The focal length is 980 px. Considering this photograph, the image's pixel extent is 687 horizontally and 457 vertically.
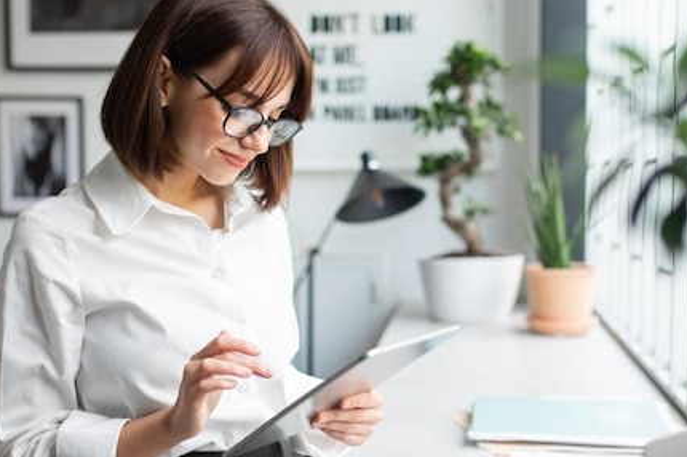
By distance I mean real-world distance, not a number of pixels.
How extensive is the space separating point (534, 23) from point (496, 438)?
2.10 metres

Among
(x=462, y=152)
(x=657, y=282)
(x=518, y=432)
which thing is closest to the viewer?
(x=518, y=432)

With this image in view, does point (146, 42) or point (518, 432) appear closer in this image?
point (146, 42)

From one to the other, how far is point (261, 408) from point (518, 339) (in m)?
1.37

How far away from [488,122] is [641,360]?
104 centimetres

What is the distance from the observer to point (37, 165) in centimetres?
364

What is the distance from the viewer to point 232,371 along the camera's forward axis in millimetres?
1087

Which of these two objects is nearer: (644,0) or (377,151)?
(644,0)

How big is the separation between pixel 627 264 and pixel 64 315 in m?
2.08

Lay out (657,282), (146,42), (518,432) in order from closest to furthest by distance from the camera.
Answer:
(146,42), (518,432), (657,282)

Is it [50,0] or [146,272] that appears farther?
[50,0]

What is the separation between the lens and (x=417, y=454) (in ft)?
5.20

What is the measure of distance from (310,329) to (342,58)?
0.98 metres

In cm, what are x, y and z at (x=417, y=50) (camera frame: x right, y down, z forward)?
(26, -63, 346)

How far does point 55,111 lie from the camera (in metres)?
3.61

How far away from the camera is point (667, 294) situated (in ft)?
7.86

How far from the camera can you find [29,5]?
360 centimetres

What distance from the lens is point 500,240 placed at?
3.52 metres

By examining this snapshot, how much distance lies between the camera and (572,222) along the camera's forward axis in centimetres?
316

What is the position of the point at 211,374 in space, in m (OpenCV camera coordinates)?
(-0.15, 0.16, 1.09)

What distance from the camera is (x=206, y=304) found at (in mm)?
1374

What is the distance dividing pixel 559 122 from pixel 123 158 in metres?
2.13

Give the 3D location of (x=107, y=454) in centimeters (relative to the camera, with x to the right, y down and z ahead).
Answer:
(-29, 28, 122)
